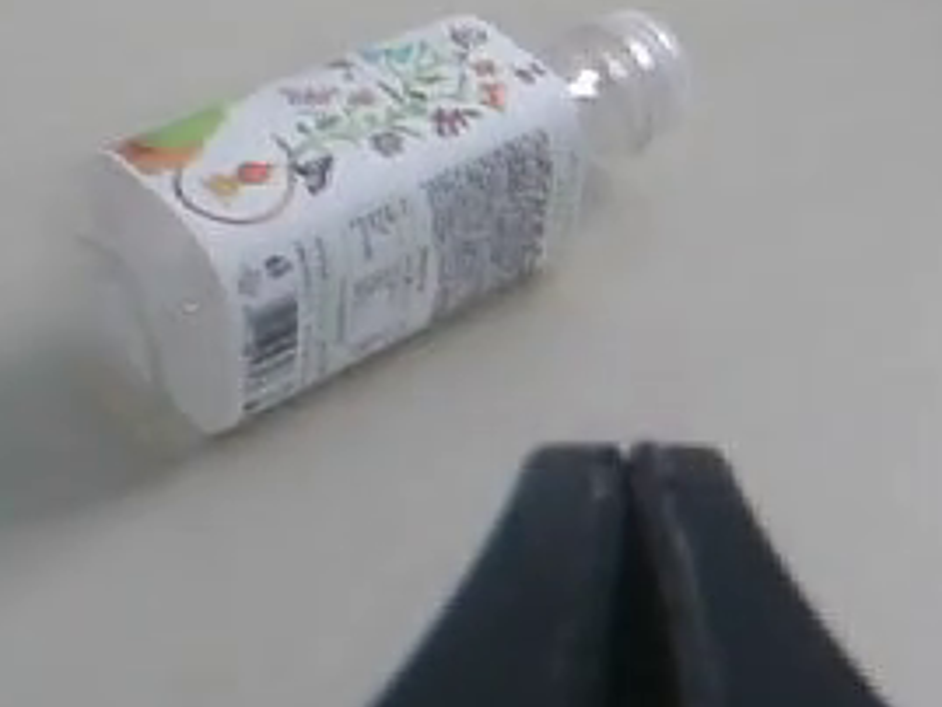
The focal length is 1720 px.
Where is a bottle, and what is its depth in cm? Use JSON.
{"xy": [292, 225], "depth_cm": 38.6}
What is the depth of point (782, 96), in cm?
55.5
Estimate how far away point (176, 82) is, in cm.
52.2
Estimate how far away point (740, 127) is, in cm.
53.8
